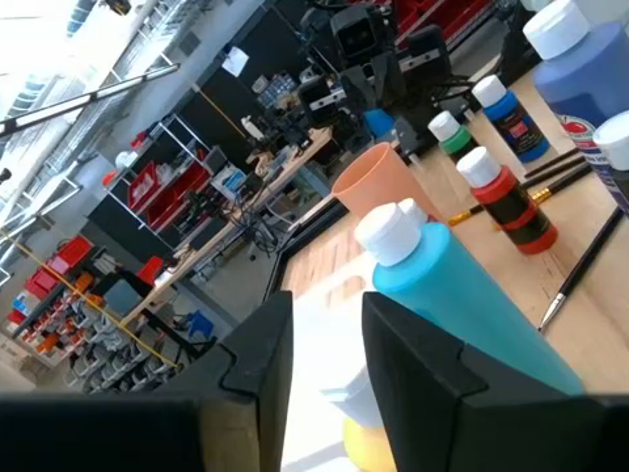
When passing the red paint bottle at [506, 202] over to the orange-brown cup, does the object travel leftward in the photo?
yes

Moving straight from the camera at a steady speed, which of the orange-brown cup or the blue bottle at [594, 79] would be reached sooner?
the blue bottle

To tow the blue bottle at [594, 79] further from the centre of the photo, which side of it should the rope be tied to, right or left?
right

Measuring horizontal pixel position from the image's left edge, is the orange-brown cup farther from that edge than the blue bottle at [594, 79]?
no

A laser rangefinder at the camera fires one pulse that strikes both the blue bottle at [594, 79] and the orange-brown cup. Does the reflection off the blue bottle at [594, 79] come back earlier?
yes

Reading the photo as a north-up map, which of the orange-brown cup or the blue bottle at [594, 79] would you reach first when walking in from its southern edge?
the orange-brown cup

